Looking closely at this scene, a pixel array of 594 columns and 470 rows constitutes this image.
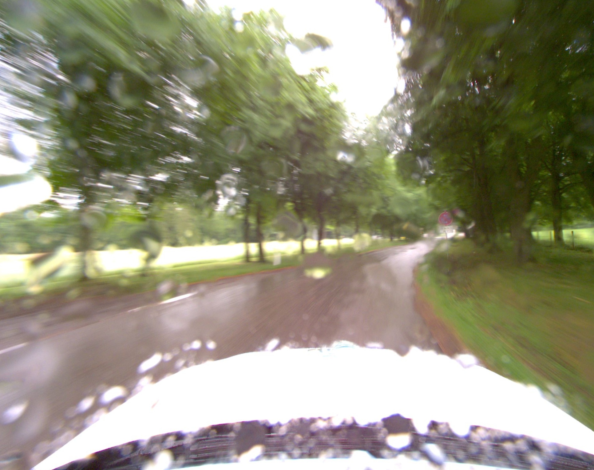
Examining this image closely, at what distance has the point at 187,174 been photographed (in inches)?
721

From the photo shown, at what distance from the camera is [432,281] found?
30.0ft

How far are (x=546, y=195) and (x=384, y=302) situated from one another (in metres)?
26.2

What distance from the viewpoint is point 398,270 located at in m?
12.2

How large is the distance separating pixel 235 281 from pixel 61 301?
4.48m

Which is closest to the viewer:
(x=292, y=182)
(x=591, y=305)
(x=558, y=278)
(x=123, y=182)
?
(x=591, y=305)

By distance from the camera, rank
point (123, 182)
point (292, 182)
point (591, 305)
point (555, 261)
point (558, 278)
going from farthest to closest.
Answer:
1. point (292, 182)
2. point (123, 182)
3. point (555, 261)
4. point (558, 278)
5. point (591, 305)

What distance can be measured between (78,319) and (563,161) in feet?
107

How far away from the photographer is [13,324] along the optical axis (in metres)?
6.05

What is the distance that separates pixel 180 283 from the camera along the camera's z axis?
10.3 meters

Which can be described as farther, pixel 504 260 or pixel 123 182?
pixel 123 182

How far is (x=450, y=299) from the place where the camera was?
750 centimetres

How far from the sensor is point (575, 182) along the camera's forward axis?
20355 mm

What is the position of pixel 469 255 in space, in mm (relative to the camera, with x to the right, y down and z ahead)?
(11806, 1361, 19214)

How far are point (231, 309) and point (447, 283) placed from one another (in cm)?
791

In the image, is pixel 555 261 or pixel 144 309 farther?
pixel 555 261

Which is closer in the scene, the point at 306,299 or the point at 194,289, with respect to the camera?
the point at 306,299

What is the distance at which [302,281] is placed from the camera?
9705mm

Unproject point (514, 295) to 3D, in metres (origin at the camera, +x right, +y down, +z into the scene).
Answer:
(5.58, 1.53, 7.13)

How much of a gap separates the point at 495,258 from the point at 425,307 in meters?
11.8

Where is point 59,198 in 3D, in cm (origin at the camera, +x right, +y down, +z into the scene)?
(-1322, -204, 1825)

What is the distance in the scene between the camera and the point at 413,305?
244 inches

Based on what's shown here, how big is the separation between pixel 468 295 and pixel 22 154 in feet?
54.9
